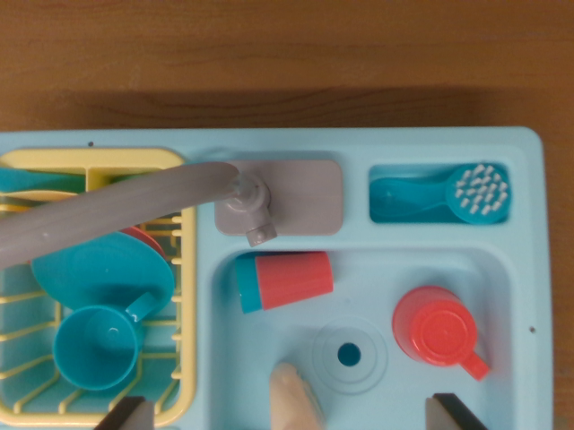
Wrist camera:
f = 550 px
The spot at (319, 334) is 41 mm above the table.
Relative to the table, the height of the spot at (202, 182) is 253 mm.
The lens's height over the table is 473 mm.
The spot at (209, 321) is 103 mm above the table.
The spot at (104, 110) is 0 mm above the table.
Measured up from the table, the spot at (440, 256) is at 48 mm.
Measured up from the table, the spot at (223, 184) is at 242 mm.
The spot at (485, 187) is 114 mm above the table.
